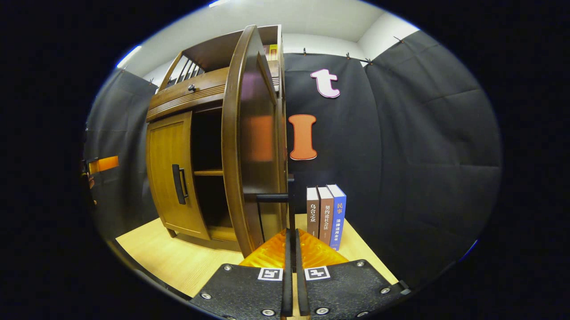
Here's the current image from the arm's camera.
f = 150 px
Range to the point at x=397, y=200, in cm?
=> Estimated at 66.7 centimetres.
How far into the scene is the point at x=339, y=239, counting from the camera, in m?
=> I'd say 0.440 metres.
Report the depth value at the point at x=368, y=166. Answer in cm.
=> It's 84.3 centimetres away.
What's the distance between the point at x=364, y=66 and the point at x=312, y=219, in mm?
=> I'd say 1399 millimetres.
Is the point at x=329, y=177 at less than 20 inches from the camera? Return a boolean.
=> False
